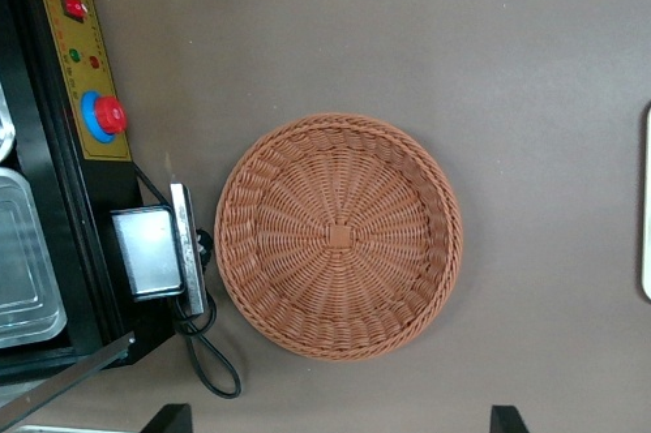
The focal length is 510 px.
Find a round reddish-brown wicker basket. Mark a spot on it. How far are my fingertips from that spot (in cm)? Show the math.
Where the fingertips would meet: pixel (345, 412), depth ≈ 16.3 cm
Round reddish-brown wicker basket: pixel (337, 230), depth ≈ 62.8 cm
Ahead = object depth - fingertip depth = 62.8 - 16.3 = 46.5 cm
Right of the fingertips ≈ -4.5 cm
Down from the fingertips ≈ -7.8 cm
Total distance = sqrt(ahead^2 + right^2 + down^2) = sqrt(46.5^2 + (-4.5)^2 + (-7.8)^2) = 47.4 cm
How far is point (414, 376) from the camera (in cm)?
67.3
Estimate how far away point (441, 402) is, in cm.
67.8
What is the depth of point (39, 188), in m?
0.511
